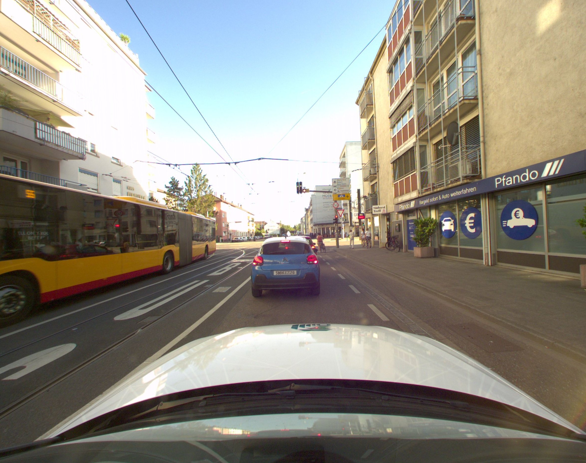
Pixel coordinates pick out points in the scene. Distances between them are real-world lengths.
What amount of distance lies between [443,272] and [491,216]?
8.89 ft

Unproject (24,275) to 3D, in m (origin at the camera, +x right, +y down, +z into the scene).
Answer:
(-5.12, 0.83, 4.95)

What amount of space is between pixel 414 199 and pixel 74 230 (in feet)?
46.9

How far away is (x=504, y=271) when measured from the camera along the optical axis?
6544mm

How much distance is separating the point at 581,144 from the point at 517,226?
254 centimetres

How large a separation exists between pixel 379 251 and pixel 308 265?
35.6ft

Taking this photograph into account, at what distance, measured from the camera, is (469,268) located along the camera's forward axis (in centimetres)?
743

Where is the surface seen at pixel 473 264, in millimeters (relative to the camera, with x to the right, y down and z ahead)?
(6434, 1157, 8193)

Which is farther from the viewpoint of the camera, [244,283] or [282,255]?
[244,283]

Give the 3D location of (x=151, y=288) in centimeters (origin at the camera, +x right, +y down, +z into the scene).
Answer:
(-428, 171, 763)

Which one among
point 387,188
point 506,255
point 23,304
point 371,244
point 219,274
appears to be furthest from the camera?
point 371,244

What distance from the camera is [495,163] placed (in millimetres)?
7464

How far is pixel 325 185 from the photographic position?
73.8 m

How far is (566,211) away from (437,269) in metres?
3.38

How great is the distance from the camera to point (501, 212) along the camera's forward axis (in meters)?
7.36

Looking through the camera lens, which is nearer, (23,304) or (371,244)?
(23,304)

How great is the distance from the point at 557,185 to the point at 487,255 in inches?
118

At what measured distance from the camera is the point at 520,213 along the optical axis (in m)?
6.77

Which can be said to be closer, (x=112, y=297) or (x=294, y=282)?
(x=294, y=282)

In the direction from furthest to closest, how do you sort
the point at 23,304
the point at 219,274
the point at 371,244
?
the point at 371,244, the point at 219,274, the point at 23,304

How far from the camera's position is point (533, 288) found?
4.85 meters

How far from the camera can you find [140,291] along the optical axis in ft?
23.4

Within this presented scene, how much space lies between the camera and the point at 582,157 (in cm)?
471
